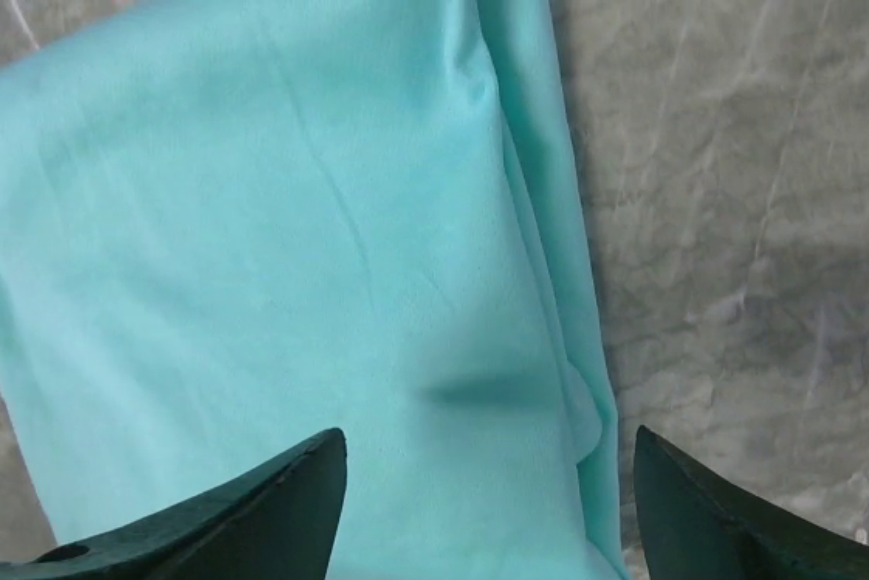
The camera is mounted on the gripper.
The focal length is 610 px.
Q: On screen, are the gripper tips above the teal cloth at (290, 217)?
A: no
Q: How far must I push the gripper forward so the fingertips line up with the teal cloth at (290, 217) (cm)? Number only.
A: 6.8
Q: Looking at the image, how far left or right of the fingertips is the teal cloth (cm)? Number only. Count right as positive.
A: -6.0
